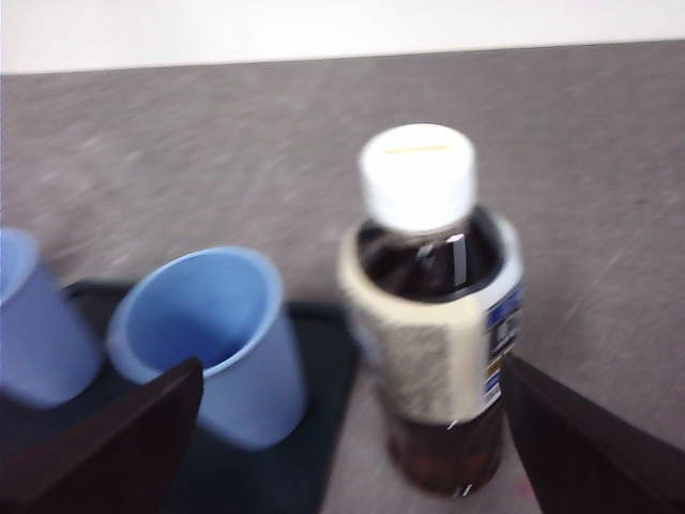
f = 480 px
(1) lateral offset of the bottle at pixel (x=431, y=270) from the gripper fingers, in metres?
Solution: right: 0.023 metres
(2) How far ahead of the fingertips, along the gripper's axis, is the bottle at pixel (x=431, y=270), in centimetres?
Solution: 2.8 centimetres
